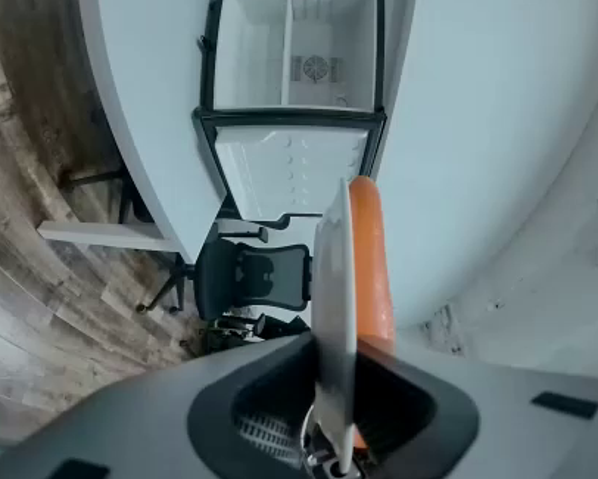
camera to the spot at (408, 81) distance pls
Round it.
Around 88 cm

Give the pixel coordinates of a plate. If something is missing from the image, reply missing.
(333, 274)

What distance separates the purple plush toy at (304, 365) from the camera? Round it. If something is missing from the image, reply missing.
missing

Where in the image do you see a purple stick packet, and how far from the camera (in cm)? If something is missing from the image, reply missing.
missing

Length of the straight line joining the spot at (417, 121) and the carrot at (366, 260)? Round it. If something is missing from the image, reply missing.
Around 129 cm

